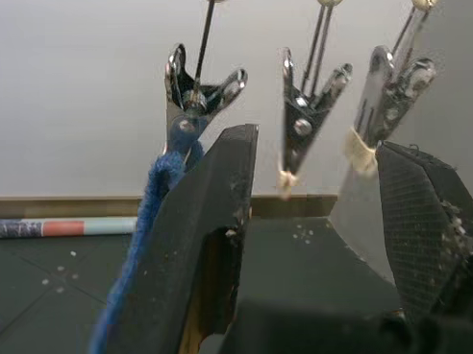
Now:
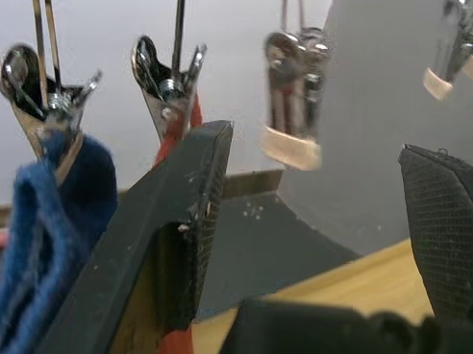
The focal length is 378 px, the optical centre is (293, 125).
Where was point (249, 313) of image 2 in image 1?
on the gripper
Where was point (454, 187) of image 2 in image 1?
on the gripper
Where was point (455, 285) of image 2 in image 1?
on the gripper
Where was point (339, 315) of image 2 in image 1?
on the gripper
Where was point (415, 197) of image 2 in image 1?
on the gripper
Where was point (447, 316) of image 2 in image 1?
on the gripper
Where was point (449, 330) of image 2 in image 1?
on the gripper
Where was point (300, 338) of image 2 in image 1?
on the gripper
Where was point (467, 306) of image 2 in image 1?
on the gripper
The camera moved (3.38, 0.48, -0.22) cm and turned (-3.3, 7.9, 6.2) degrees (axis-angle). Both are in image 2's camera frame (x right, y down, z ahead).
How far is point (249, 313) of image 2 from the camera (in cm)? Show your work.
In image 1: it moves with the camera, so can't triangulate
Depth by eye ~ 5.0 cm
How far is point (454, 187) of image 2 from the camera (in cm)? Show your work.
In image 1: it moves with the camera, so can't triangulate
Depth by eye ~ 7.7 cm
